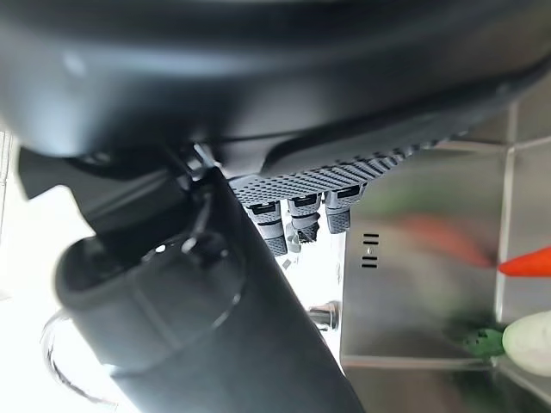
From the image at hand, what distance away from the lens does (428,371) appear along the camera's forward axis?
0.339 metres

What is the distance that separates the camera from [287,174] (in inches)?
3.01

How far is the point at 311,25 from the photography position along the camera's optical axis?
0.136 feet

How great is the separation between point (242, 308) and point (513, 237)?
1.290 ft

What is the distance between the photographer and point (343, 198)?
129mm

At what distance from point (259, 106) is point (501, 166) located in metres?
0.386

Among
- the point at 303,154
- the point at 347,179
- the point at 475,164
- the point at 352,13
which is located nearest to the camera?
the point at 352,13

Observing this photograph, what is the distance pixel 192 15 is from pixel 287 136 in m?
0.028

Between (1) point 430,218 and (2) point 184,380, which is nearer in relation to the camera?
(2) point 184,380

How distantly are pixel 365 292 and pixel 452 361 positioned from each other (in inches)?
5.71

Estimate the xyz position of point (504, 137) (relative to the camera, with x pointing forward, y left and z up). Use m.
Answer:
(0.310, -0.273, 0.093)

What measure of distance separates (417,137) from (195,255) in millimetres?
61

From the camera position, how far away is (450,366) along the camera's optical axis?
1.122 ft

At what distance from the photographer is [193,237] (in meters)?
0.056

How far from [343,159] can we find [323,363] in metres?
0.054

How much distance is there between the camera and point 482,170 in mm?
318

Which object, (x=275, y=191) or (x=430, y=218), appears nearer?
(x=275, y=191)

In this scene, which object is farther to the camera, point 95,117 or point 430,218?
point 430,218

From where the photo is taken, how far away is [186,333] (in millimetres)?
56

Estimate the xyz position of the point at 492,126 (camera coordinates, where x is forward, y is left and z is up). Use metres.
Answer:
(0.308, -0.258, 0.106)

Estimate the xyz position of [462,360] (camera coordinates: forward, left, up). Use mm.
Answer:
(342, -247, -191)

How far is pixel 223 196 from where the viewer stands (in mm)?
62

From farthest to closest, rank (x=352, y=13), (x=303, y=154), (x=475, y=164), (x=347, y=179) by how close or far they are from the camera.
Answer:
(x=475, y=164) → (x=347, y=179) → (x=303, y=154) → (x=352, y=13)
